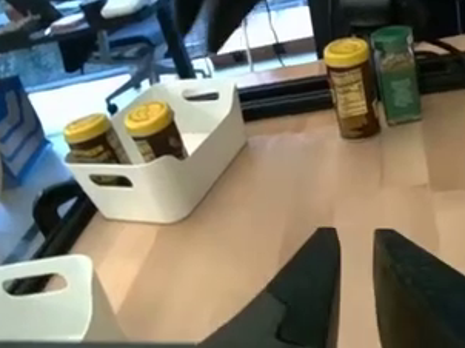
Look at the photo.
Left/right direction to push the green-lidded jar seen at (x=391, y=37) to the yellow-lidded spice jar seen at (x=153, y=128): left.
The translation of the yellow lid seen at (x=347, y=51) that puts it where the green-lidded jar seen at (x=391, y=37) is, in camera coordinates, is 4.9 cm right, 1.6 cm up and 0.4 cm forward.
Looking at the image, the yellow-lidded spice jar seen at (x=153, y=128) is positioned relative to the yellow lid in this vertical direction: down.
